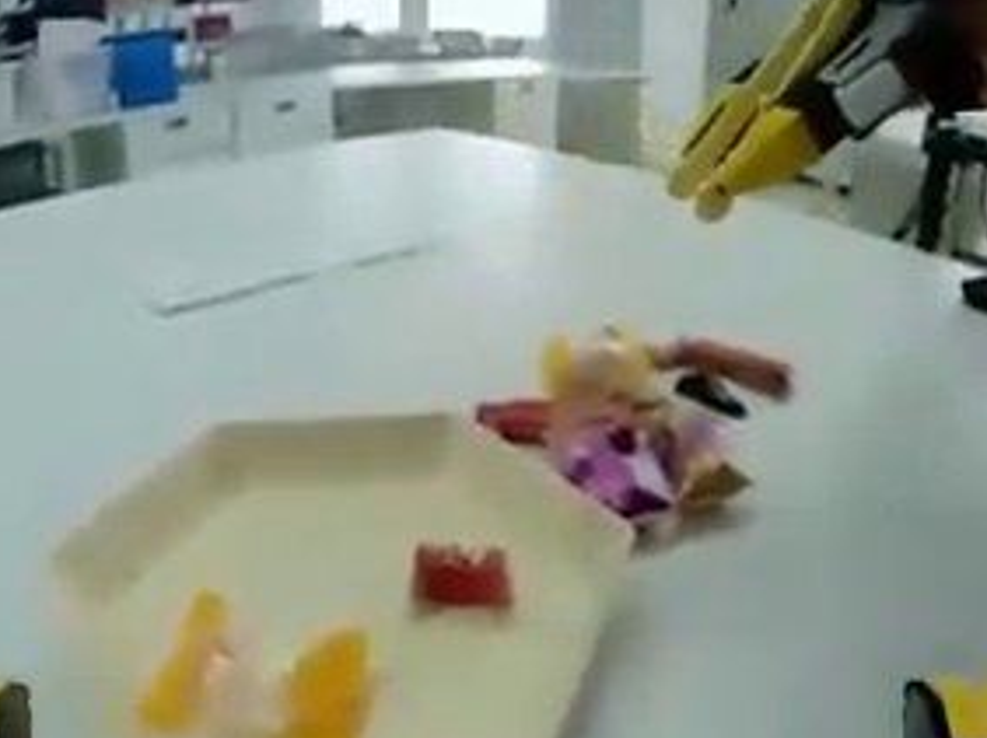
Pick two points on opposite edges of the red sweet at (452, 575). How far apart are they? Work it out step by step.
True size ≈ 3.6 cm
Opposite edges: (414, 575), (509, 575)
Size in pixels = 509 - 414 = 95 px
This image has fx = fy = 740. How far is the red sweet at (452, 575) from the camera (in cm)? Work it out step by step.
Depth = focal length · true size / size in pixels = 740 · 3.6 / 95 = 28.0 cm
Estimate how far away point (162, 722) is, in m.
0.21
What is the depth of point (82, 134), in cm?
253.0
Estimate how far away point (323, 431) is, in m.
0.34
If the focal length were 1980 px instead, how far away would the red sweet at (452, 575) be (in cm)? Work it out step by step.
Depth = focal length · true size / size in pixels = 1980 · 3.6 / 95 = 75.0 cm
